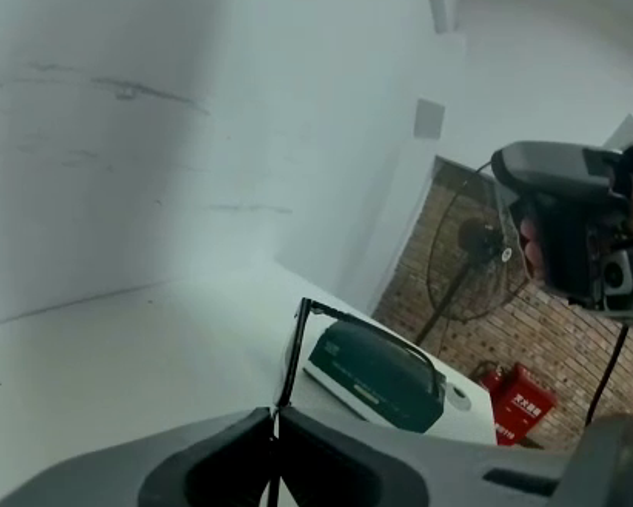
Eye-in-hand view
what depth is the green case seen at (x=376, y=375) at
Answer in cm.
22.9cm
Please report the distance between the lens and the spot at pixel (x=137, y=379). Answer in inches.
6.8in
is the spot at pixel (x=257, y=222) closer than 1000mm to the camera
Yep
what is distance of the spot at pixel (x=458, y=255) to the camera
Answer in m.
1.424m
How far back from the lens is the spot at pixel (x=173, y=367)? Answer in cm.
20.7cm
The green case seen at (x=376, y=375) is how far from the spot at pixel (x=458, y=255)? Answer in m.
1.461m
